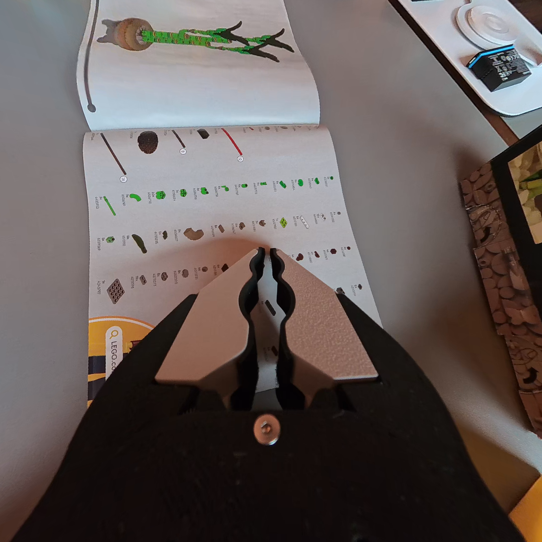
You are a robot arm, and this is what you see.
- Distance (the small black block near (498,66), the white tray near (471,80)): 25 millimeters
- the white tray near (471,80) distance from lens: 237 millimeters
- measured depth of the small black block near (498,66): 231 millimeters
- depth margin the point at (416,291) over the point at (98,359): 39 millimeters
